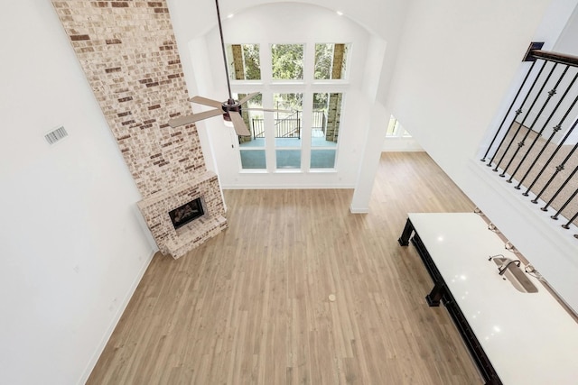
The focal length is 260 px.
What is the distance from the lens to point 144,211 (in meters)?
4.40

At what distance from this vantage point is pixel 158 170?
445 cm

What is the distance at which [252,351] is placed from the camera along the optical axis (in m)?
3.70

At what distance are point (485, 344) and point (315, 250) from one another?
9.46 feet

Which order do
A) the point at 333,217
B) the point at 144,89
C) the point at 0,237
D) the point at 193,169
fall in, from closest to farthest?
1. the point at 0,237
2. the point at 144,89
3. the point at 193,169
4. the point at 333,217

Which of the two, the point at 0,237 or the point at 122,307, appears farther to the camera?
the point at 122,307

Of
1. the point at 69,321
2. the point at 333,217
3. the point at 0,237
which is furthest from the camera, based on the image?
the point at 333,217

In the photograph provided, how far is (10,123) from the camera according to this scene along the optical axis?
8.08 feet

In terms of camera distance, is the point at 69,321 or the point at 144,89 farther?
the point at 144,89

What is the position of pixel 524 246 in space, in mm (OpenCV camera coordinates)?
(1839, 424, 2000)

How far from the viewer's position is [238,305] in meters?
4.26

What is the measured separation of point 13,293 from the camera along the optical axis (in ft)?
8.21

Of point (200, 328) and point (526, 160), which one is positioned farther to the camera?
point (200, 328)

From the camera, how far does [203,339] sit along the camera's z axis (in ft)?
12.5

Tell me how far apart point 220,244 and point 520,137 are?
500 centimetres

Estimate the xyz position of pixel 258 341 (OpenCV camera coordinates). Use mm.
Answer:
(-450, 2218, 3809)

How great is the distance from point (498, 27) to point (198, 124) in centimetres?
423

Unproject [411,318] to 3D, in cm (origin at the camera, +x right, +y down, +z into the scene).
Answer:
(194, 200, 405)

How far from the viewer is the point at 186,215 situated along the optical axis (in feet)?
17.4

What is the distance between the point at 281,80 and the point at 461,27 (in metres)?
3.52

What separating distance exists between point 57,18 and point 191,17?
1.58m

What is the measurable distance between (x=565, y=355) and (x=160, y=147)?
5.95 metres

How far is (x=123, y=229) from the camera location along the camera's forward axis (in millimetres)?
4180
